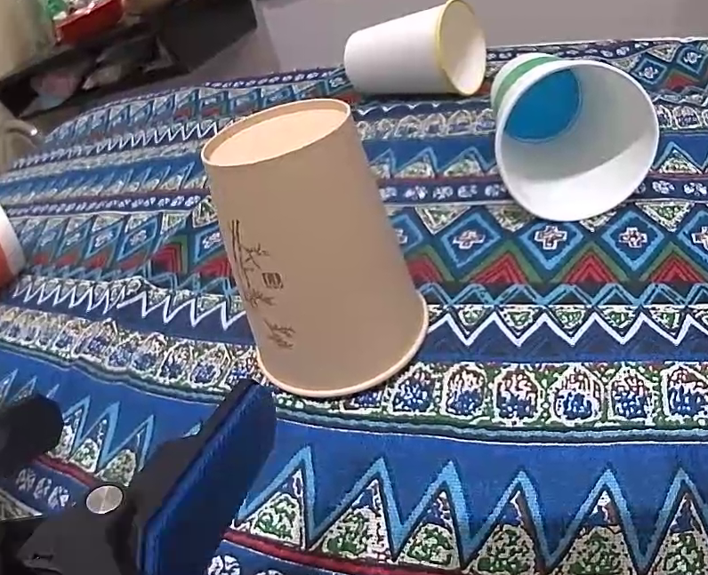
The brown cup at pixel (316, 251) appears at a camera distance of 16.7 centimeters.
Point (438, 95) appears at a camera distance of 38.4 centimeters.
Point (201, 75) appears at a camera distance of 127.5 centimeters.
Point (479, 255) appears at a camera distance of 23.6 centimeters.
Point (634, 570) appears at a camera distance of 11.9 centimeters.
